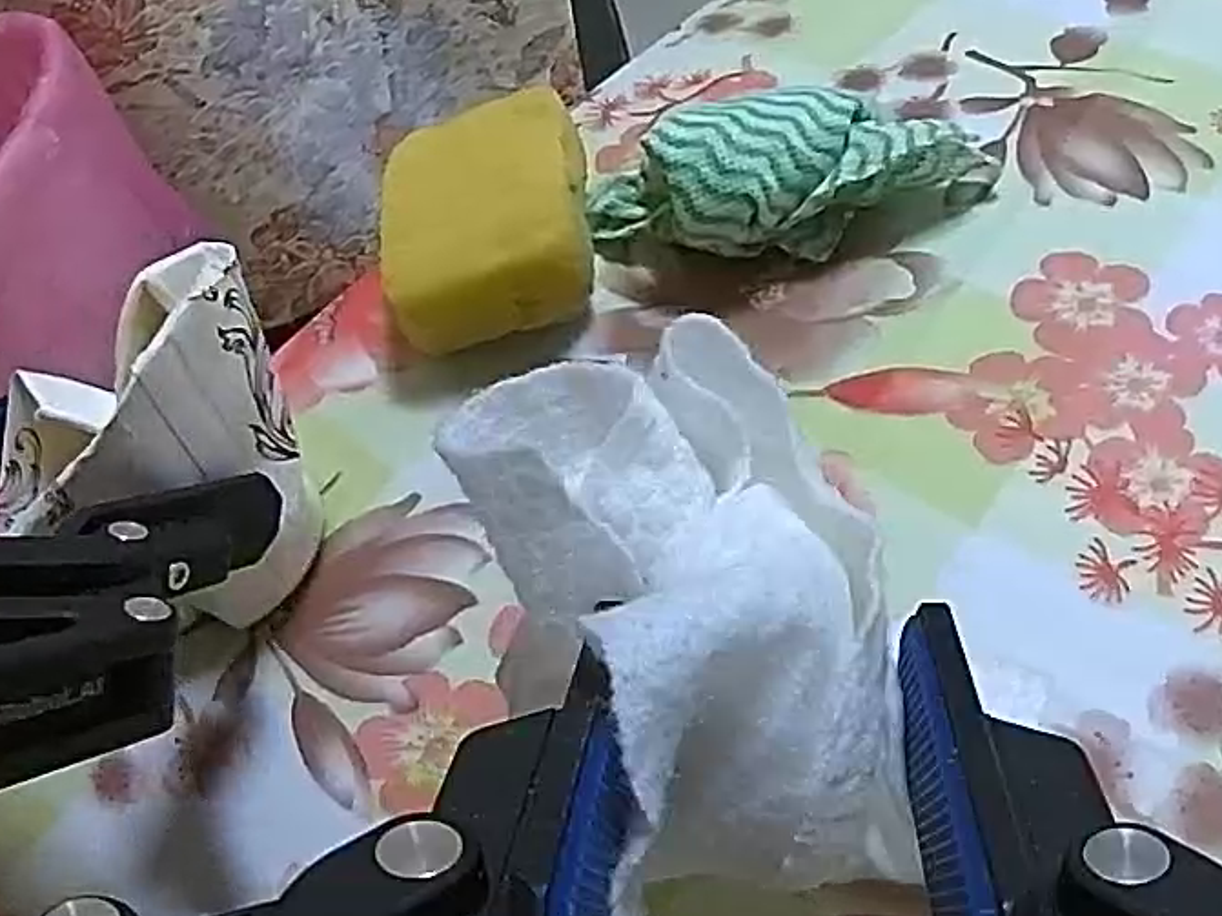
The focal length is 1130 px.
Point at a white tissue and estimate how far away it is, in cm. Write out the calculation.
Pixel: (665, 490)
Edges: (621, 364), (767, 886)
Size in the image = sqrt((767 - 621)^2 + (886 - 364)^2) = 542 px
Real size ≈ 6.3 cm
Distance from the camera = focal length * real size / size in the image = 1130 * 6.3 / 542 = 13.1 cm
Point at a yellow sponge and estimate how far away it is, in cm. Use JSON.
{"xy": [483, 228], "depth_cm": 25.2}
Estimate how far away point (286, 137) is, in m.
0.489
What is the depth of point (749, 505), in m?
0.120
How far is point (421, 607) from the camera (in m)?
0.221
